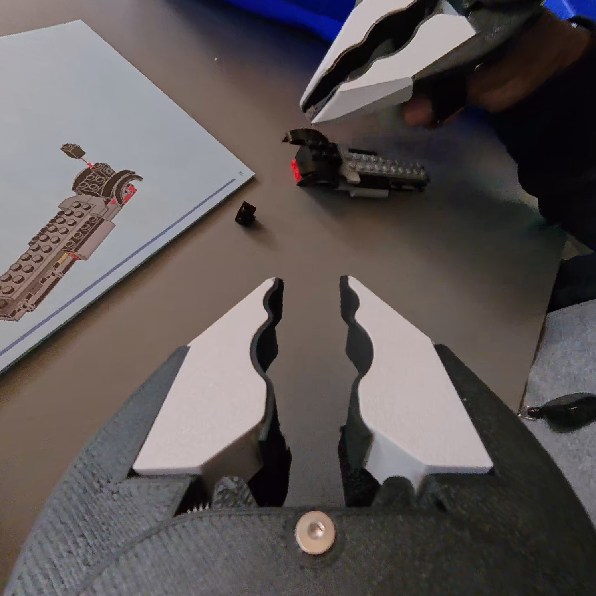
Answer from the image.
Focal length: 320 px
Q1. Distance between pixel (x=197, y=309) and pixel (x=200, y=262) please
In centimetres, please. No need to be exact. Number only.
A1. 3

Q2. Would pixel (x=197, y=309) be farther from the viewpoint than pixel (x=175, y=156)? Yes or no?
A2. no

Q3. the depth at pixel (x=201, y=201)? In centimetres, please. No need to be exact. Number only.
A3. 18

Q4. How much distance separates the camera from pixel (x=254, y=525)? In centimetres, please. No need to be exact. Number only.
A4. 5

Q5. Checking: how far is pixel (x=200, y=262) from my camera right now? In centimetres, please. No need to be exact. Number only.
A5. 17

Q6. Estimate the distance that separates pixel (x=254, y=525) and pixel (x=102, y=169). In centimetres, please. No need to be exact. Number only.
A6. 18

